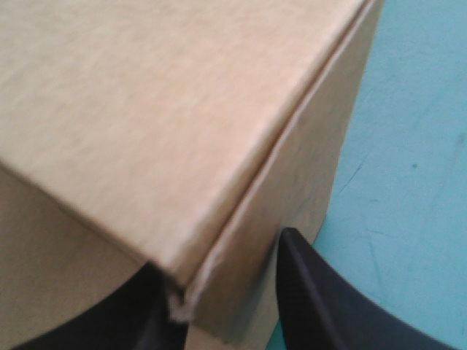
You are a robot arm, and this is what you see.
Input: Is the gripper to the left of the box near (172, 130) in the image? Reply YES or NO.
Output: NO
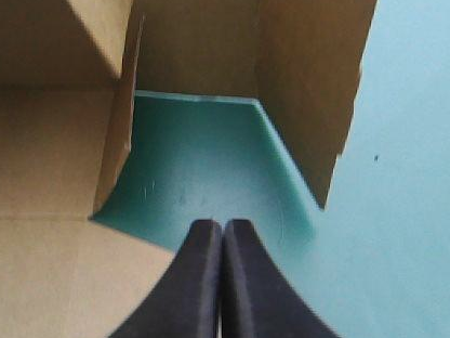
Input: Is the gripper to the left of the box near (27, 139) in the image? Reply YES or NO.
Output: NO
